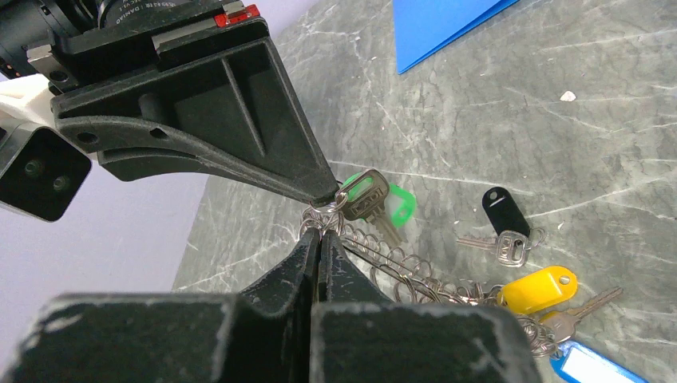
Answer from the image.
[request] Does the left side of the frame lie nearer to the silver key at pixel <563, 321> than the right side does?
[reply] no
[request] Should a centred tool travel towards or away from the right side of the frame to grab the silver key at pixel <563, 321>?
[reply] towards
